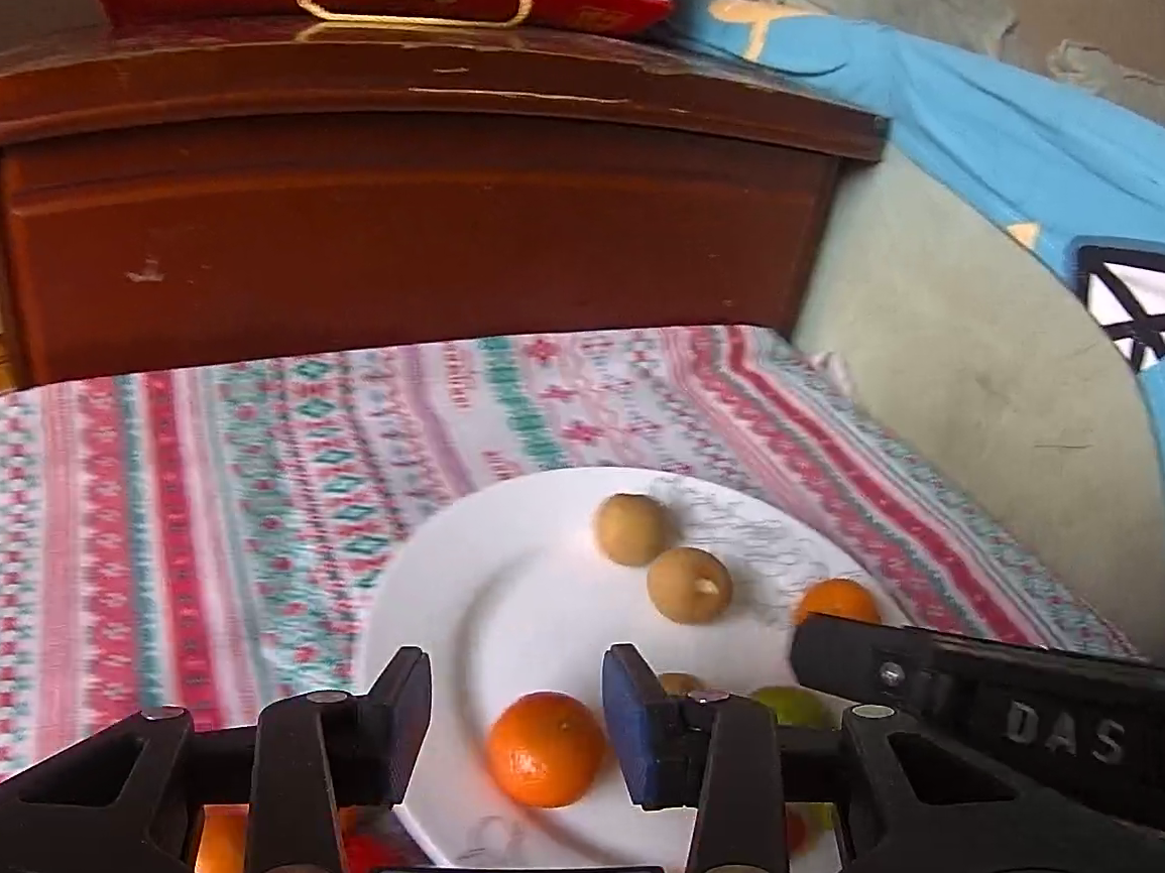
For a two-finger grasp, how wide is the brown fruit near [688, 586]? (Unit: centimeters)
3.0
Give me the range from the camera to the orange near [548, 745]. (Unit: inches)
7.4
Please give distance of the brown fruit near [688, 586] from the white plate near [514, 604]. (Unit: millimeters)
60
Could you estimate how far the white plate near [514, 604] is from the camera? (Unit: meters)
0.258
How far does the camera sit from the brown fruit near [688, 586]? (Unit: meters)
0.255
